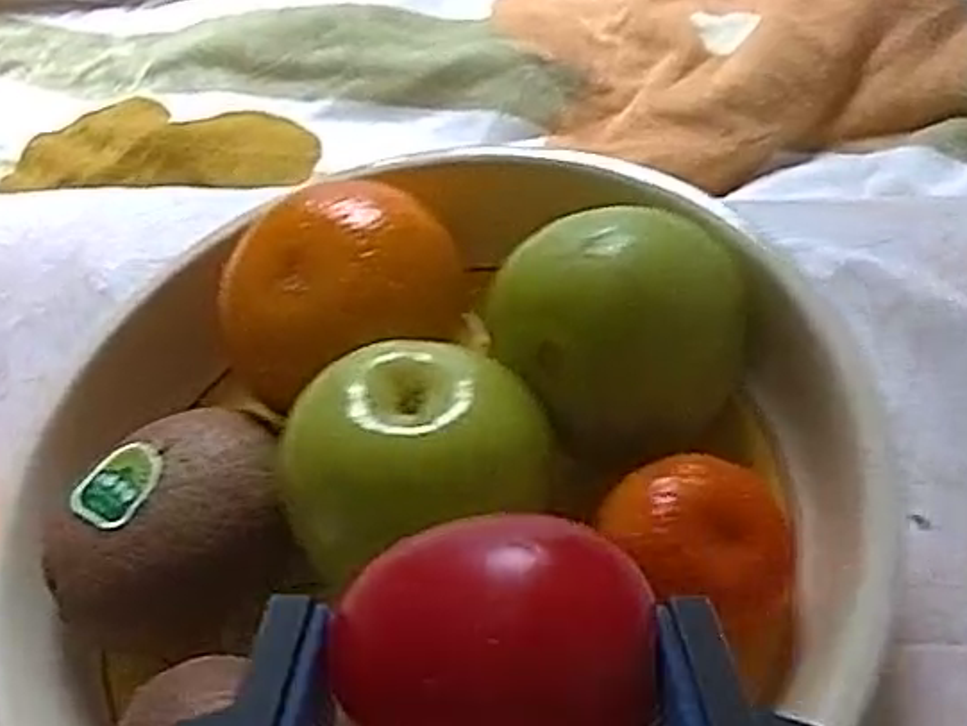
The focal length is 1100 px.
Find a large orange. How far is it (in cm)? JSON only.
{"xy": [705, 523], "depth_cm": 19.5}
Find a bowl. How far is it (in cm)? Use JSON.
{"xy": [814, 401], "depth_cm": 21.7}
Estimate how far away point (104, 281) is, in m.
0.33
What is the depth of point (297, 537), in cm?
21.7
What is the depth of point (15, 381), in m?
0.31
